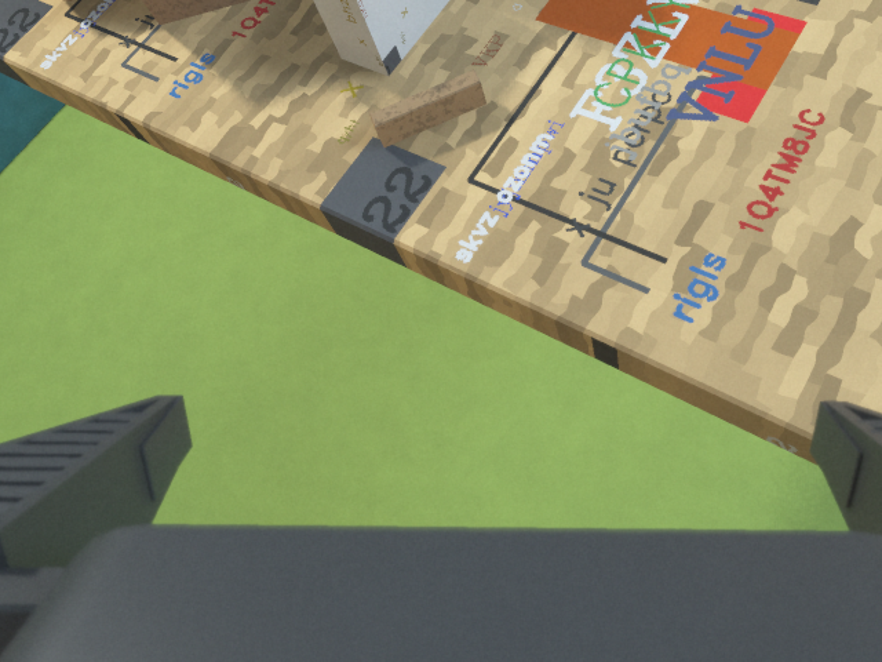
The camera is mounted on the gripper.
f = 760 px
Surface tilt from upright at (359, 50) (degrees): 0°
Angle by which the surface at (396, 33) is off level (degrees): 90°
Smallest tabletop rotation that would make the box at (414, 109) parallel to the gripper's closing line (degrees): 21°
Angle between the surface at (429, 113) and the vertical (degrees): 1°
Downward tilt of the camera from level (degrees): 60°
